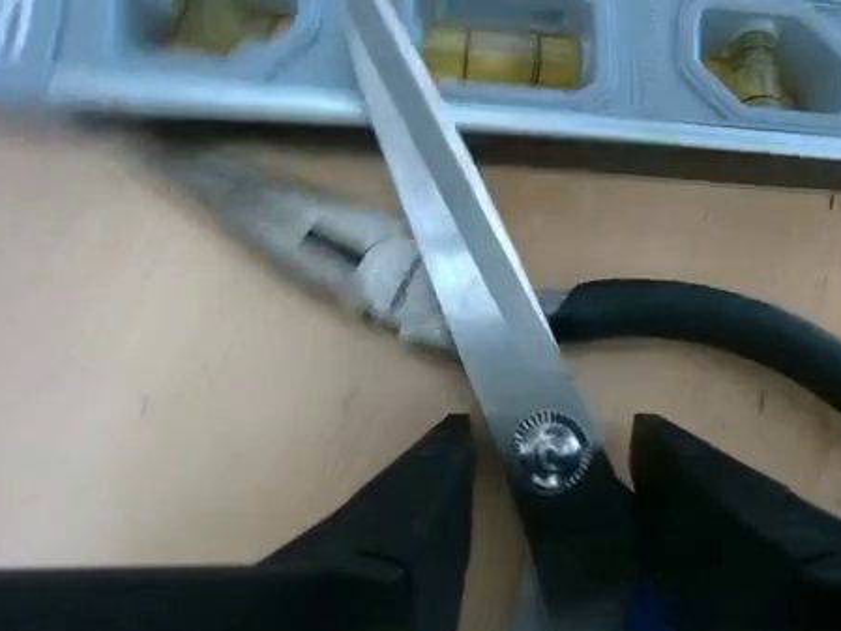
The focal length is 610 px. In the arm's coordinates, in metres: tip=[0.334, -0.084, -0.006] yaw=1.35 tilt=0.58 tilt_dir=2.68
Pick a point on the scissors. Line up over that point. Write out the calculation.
Scissors: pixel (461, 298)
Spot straight below the gripper: (561, 448)
Offset right in the image: about -0.019 m
Offset up in the image: about 0.023 m
Image right, in the arm's axes = (cos(yaw), sin(yaw)) = (cos(1.35), sin(1.35)) = (0.219, 0.976)
Image up, in the arm's axes = (-sin(yaw), cos(yaw)) = (-0.976, 0.219)
Move = offset right * image right + offset up * image up = -0.019 * (0.219, 0.976) + 0.023 * (-0.976, 0.219) = (-0.027, -0.014) m
Target = tip + move = (0.334, -0.084) + (-0.027, -0.014) = (0.307, -0.098) m
Distance to move = sqrt((-0.027)^2 + (-0.014)^2) = 0.030 m
Already lined up (within 0.02 m)? 0.030 >= 0.02, so no
